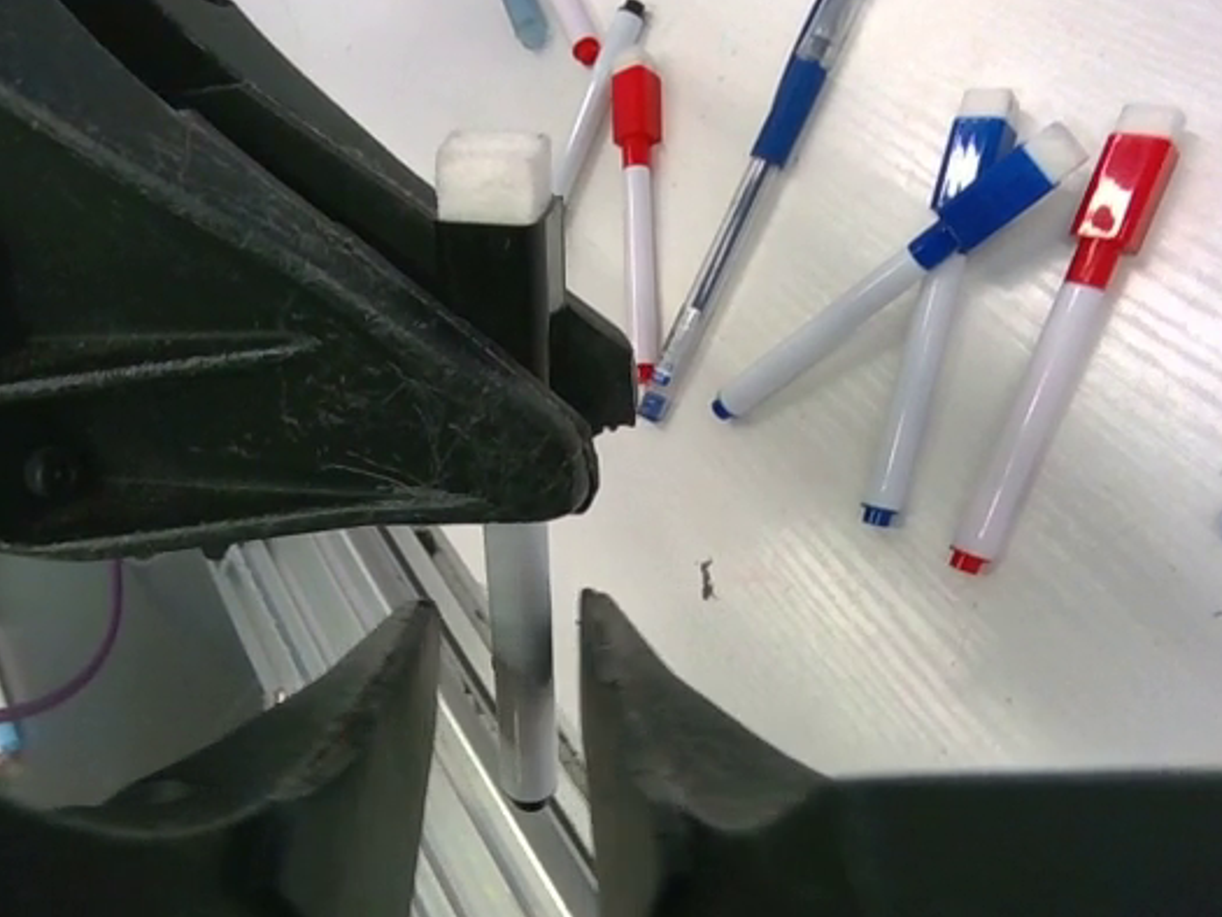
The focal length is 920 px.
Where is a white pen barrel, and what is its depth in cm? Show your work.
Location: (1076, 324)
Endpoints: (973, 558), (1091, 287)
Apparent size = √((1091 − 973)² + (558 − 287)²) = 296 px
Real size ≈ 6.7 cm
Depth = focal length × real size ÷ apparent size = 920 × 6.7 ÷ 296 = 20.8 cm
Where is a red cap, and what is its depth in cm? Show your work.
Location: (636, 82)
Endpoints: (637, 52), (637, 164)
Apparent size = 164 − 52 = 112 px
Real size ≈ 3.8 cm
Depth = focal length × real size ÷ apparent size = 920 × 3.8 ÷ 112 = 31.2 cm
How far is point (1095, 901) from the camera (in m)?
0.031
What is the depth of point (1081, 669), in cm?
20.5
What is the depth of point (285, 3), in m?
0.478
